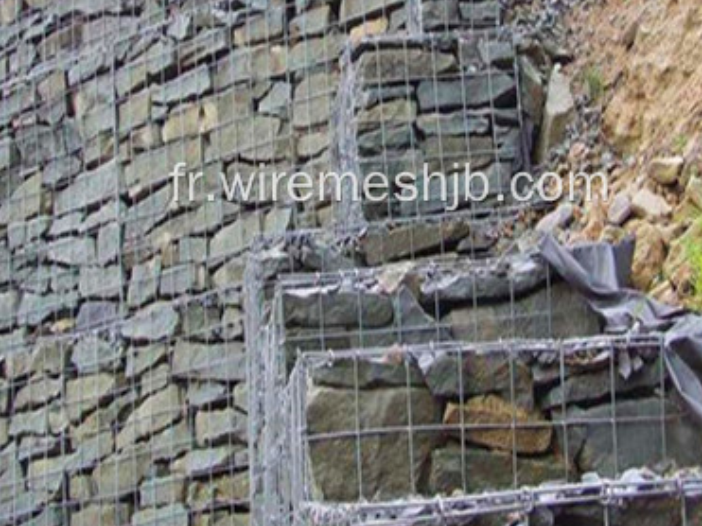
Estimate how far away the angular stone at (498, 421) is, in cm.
459.0
